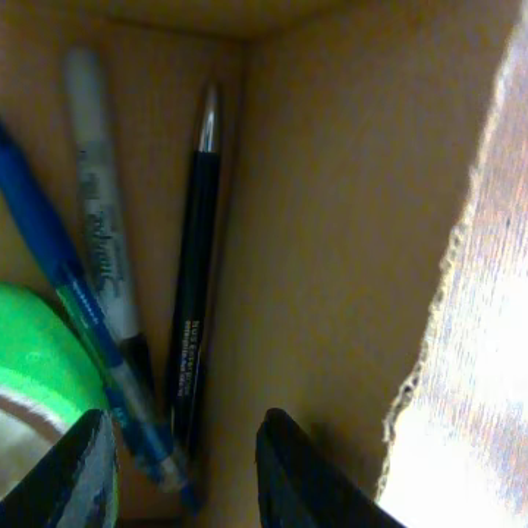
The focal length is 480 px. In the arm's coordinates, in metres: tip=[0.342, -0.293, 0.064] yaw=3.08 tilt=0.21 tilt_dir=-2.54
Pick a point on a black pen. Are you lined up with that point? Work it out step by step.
Black pen: pixel (185, 360)
Spot straight below the gripper: (157, 295)
Error right in the picture ≈ 0.009 m
Error up in the picture ≈ -0.022 m
Picture right, in the arm's axes = (cos(yaw), sin(yaw)) = (cos(3.08), sin(3.08)) = (-0.998, 0.062)
Picture up, in the arm's axes = (-sin(yaw), cos(yaw)) = (-0.062, -0.998)
Move = error right * picture right + error up * picture up = 0.009 * (-0.998, 0.062) + (-0.022) * (-0.062, -0.998) = (-0.008, 0.023) m
Target = tip + move = (0.342, -0.293) + (-0.008, 0.023) = (0.334, -0.270) m
Distance to move = sqrt((-0.008)^2 + 0.023^2) = 0.024 m
Lined up (within 0.02 m)? 0.024 >= 0.02, so no
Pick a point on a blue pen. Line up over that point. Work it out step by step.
Blue pen: pixel (150, 442)
Spot straight below the gripper: (157, 295)
Error right in the picture ≈ -0.004 m
Error up in the picture ≈ -0.049 m
Picture right, in the arm's axes = (cos(yaw), sin(yaw)) = (cos(3.08), sin(3.08)) = (-0.998, 0.062)
Picture up, in the arm's axes = (-sin(yaw), cos(yaw)) = (-0.062, -0.998)
Move = error right * picture right + error up * picture up = -0.004 * (-0.998, 0.062) + (-0.049) * (-0.062, -0.998) = (0.007, 0.049) m
Target = tip + move = (0.342, -0.293) + (0.007, 0.049) = (0.349, -0.244) m
Distance to move = sqrt(0.007^2 + 0.049^2) = 0.049 m
Already lined up (within 0.02 m)? 0.049 >= 0.02, so no
